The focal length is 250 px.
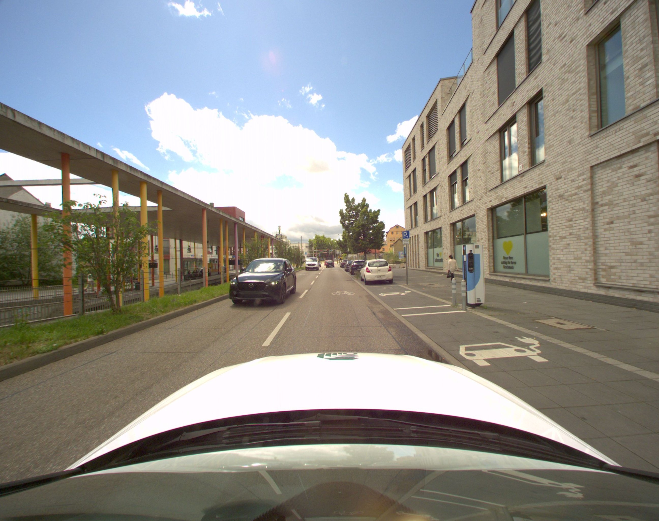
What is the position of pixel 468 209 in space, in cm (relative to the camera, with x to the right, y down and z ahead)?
(795, -290, 1457)

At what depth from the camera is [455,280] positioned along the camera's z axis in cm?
746

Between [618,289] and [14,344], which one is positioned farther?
[618,289]

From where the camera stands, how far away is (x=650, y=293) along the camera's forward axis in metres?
5.56

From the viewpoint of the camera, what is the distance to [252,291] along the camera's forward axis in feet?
27.8

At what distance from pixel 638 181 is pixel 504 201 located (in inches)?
206

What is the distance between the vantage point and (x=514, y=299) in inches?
313

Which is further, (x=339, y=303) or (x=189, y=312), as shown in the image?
(x=339, y=303)

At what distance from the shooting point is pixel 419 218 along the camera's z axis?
24262mm

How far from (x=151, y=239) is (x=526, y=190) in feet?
119

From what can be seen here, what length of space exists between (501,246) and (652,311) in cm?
658

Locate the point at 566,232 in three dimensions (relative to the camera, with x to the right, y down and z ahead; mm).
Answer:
(7303, -817, 7734)

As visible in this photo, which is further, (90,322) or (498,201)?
(498,201)

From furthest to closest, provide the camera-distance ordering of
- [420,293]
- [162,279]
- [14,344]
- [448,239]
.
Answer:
[448,239]
[162,279]
[420,293]
[14,344]

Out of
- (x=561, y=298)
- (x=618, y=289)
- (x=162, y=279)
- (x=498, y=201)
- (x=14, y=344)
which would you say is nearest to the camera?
(x=14, y=344)

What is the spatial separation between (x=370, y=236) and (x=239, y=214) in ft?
188

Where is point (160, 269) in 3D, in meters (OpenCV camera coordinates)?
(-9.89, 0.60, 14.03)

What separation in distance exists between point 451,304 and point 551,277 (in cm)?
399

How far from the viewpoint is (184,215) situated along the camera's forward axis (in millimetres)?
20255

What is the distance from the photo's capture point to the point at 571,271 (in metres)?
7.60

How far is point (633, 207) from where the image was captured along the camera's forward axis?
19.4 feet

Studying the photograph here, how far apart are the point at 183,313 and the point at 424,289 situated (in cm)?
946

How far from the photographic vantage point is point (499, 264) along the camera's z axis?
12.0 metres
